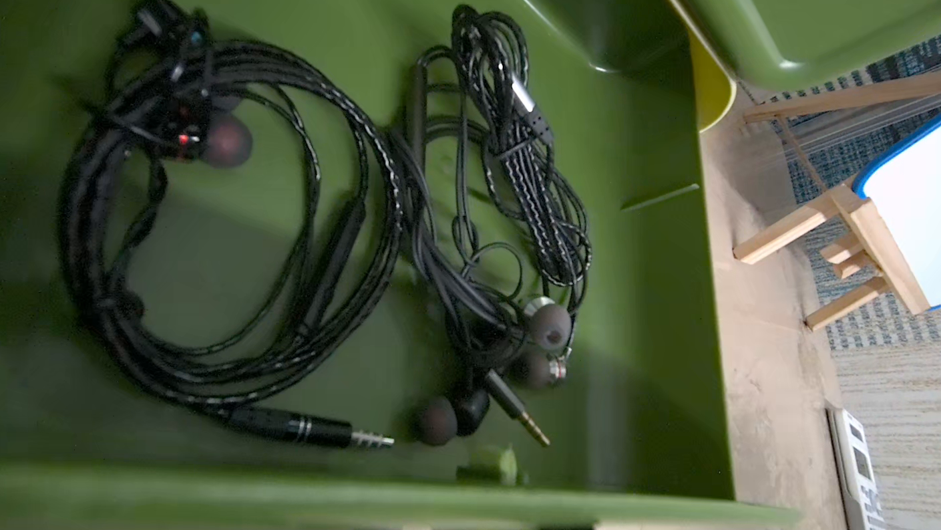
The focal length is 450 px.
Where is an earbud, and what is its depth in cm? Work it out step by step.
Position in the image: (549, 322)
Opposite edges: (524, 308), (568, 338)
Apparent size = √((568 - 524)² + (338 - 308)²) = 53 px
True size ≈ 1.4 cm
Depth = focal length × true size / apparent size = 450 × 1.4 / 53 = 11.9 cm
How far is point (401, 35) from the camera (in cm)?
14.2
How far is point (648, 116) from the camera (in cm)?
20.1
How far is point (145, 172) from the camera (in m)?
0.09
